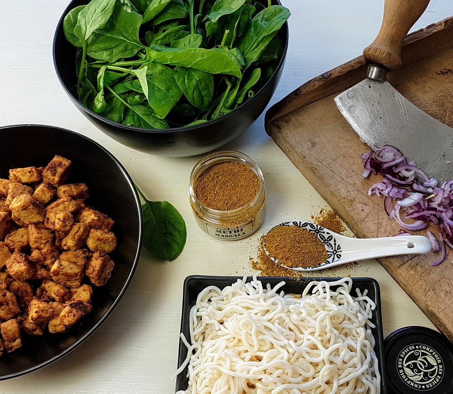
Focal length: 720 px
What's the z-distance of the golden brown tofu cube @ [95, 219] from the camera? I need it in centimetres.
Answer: Its depth is about 56.0 cm.
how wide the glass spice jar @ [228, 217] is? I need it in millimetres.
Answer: My estimate is 59 mm.
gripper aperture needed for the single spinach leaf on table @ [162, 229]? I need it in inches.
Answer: Around 1.4 in, I'd say.
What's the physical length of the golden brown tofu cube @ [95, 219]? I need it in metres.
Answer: around 0.027 m
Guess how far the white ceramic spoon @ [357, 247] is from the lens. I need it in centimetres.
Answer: Close to 56.2 cm.
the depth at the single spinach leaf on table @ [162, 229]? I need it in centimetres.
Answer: Around 58.8 cm.
